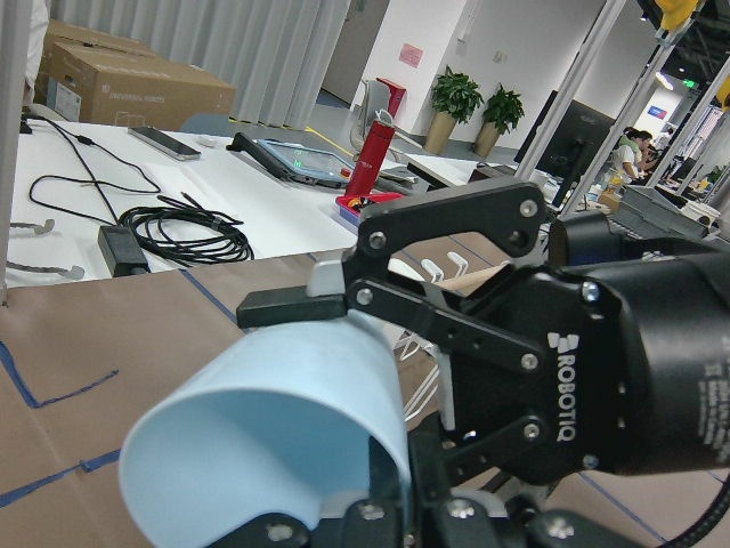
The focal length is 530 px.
Tell me the distance from the viewpoint to the point at x=516, y=218. 16.6 cm
What depth does the camera see the point at x=249, y=185 at? 124.9 cm
How far is the point at x=119, y=450 away from the point at x=11, y=252? 42.9 cm
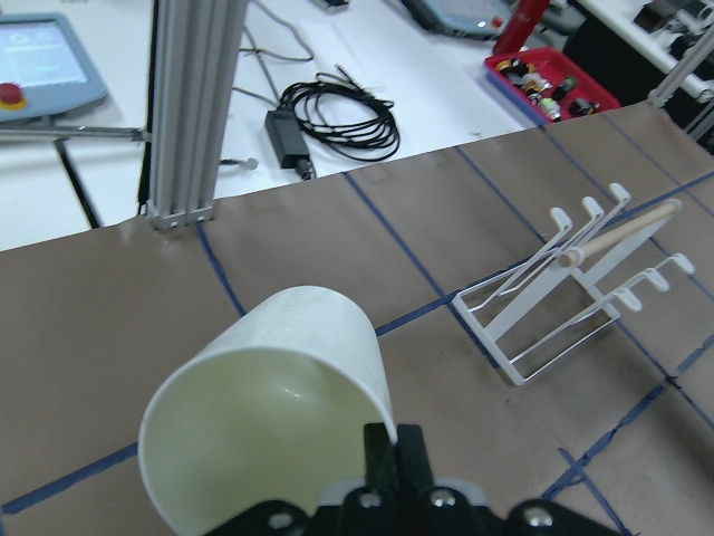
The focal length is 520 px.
Tell me the distance from the viewpoint to the point at x=432, y=391. 56.8 cm
What depth does the camera see the point at x=519, y=218 at? 81.3 cm
How far is the point at x=104, y=111 away from the point at x=519, y=218? 64.9 cm
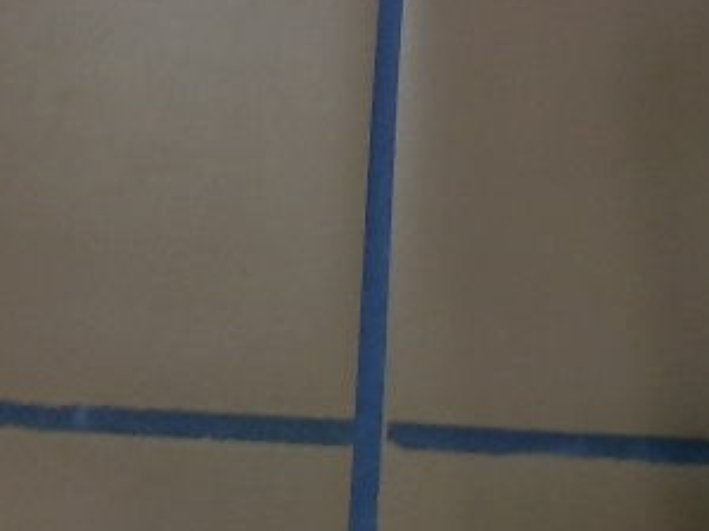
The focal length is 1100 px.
Tell me the distance from the viewpoint to the point at x=152, y=503. 38.4 cm
What depth does the camera see the point at x=181, y=81 at? 45.0 cm
How far is the point at x=129, y=231 away from the point at x=520, y=359? 15.2 cm
